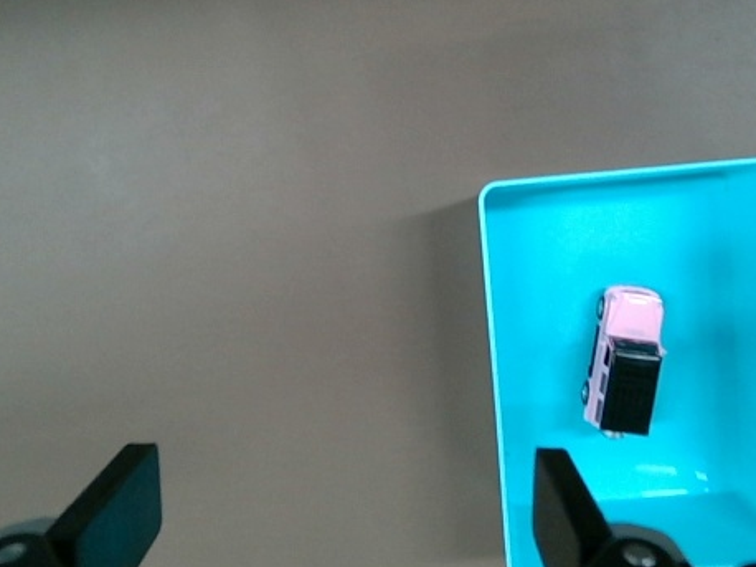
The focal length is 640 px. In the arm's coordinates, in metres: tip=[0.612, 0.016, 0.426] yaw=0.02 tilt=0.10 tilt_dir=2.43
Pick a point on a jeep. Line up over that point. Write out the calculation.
Jeep: at (626, 362)
Spot straight below the gripper: (413, 269)
Error right in the image ≈ 0.179 m
Error up in the image ≈ -0.075 m
Image right, in the arm's axes = (cos(yaw), sin(yaw)) = (cos(0.02), sin(0.02)) = (1.000, 0.020)
Image up, in the arm's axes = (-sin(yaw), cos(yaw)) = (-0.020, 1.000)
Move = error right × image right + error up × image up = 0.179 × (1.000, 0.020) + (-0.075) × (-0.020, 1.000) = (0.180, -0.071) m
Goal = tip + move = (0.612, 0.016) + (0.180, -0.071) = (0.792, -0.055) m
Distance to move = √(0.180² + (-0.071)²) = 0.193 m
Lined up already (within 0.02 m)? 0.193 ≥ 0.02, so no
